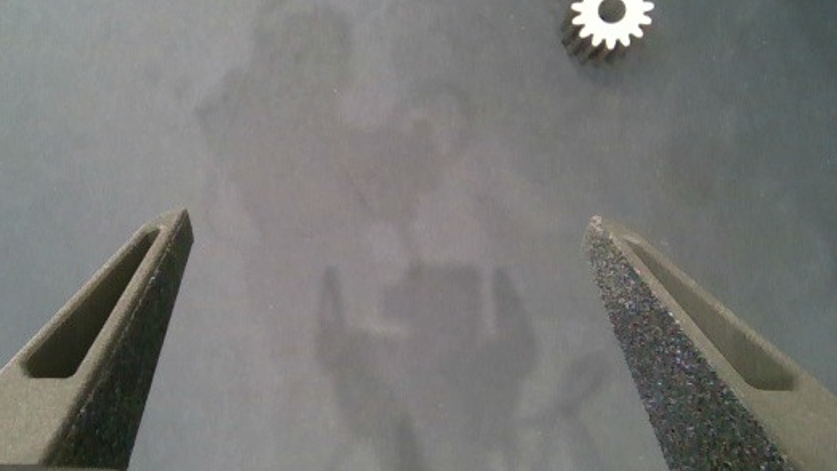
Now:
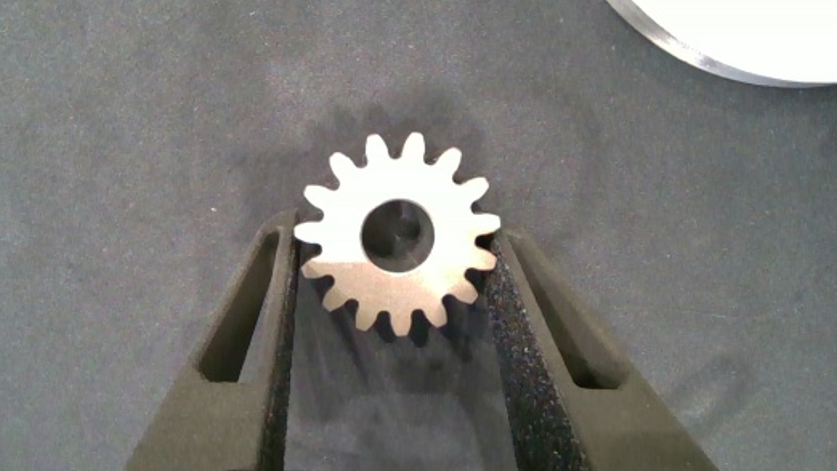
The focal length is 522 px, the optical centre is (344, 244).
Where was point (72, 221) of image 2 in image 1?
[451, 14]
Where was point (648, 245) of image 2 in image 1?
[704, 53]
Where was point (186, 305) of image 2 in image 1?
[491, 54]
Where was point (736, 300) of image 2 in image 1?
[747, 84]
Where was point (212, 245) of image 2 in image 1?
[507, 30]
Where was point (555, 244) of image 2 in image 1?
[659, 47]
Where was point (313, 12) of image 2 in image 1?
out of view
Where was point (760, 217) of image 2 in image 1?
[762, 46]
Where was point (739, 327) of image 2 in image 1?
[748, 98]
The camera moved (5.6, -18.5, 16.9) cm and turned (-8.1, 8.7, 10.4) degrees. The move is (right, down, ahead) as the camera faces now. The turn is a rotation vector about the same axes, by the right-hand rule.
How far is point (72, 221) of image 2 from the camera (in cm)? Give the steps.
Match in image 1: (451, 14)
Lens distortion: small
With the camera's turn undone = (451, 14) rotated by (8.1, -8.7, -10.4) degrees = (323, -86)
Disparity in y = -86 - 221 = -307 px
Pixels from centre = -86 - 244 = -330 px
Depth = (focal length * move down - pixels from centre * move ahead) / disparity = (522 * (-18.5) - (-330) * 16.9) / (-307) = (-9657 - (-5577)) / (-307) = -4080 / (-307) = 13.3 cm
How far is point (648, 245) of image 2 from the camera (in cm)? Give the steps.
Match in image 1: (704, 53)
Lens distortion: small
With the camera's turn undone = (704, 53) rotated by (8.1, -8.7, -10.4) degrees = (573, -71)
Disparity in y = -71 - 245 = -316 px
Pixels from centre = -71 - 244 = -315 px
Depth = (focal length * move down - pixels from centre * move ahead) / disparity = (522 * (-18.5) - (-315) * 16.9) / (-316) = (-9657 - (-5323.5)) / (-316) = -4333.5 / (-316) = 13.7 cm
